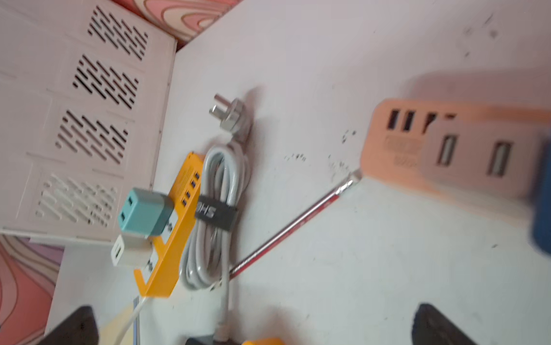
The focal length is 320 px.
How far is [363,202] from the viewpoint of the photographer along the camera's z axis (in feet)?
0.797

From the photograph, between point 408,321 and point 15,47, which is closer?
point 408,321

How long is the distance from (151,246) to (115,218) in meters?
0.097

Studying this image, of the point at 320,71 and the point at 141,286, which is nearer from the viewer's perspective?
the point at 320,71

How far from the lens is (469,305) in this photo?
188mm

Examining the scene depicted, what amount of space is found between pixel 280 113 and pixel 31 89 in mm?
319

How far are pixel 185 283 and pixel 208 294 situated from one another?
0.034m

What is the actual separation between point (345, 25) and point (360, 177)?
0.138 meters

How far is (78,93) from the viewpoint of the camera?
1.379ft

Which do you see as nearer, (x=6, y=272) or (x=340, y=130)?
(x=340, y=130)

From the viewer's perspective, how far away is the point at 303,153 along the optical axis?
0.293m

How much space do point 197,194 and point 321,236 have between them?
5.91 inches

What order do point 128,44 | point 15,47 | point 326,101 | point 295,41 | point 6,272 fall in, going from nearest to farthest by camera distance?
point 326,101, point 295,41, point 15,47, point 128,44, point 6,272

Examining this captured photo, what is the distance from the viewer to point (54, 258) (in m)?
0.714

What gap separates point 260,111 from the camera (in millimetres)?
349

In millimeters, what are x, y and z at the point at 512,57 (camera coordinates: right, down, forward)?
(142, -65, 198)

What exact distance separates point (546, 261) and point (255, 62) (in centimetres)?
30.7

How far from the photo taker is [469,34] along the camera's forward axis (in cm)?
21.8

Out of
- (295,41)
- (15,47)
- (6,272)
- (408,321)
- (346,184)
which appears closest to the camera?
(408,321)

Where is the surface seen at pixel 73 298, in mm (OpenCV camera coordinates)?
(-364, 209, 583)

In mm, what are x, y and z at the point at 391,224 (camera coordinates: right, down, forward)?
(77, 31, 226)

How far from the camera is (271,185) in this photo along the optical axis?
0.311 meters

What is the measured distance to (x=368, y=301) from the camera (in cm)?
22.6
